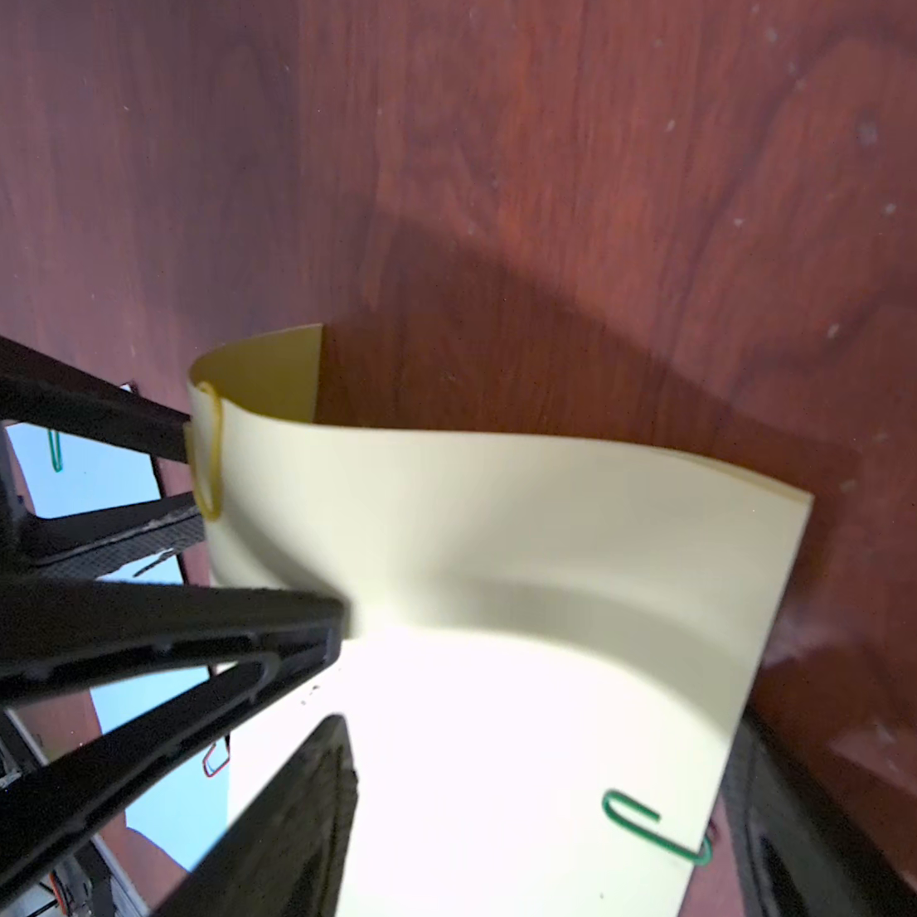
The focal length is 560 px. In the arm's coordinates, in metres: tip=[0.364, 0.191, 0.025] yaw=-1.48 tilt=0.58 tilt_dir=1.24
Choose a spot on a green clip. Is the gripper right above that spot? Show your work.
Green clip: pixel (654, 829)
Where the gripper would land: (581, 701)
Offset right in the picture ≈ 0.015 m
Offset up in the picture ≈ -0.021 m
Picture right, in the arm's axes = (cos(yaw), sin(yaw)) = (cos(-1.48), sin(-1.48)) = (0.091, -0.996)
Picture up, in the arm's axes = (-sin(yaw), cos(yaw)) = (0.996, 0.091)
Move = offset right × picture right + offset up × picture up = 0.015 × (0.091, -0.996) + (-0.021) × (0.996, 0.091) = (-0.020, -0.017) m
Target = tip + move = (0.364, 0.191) + (-0.020, -0.017) = (0.344, 0.174) m
Length of the move = √((-0.020)² + (-0.017)²) = 0.026 m
Lined up (within 0.02 m)? 0.026 ≥ 0.02, so no
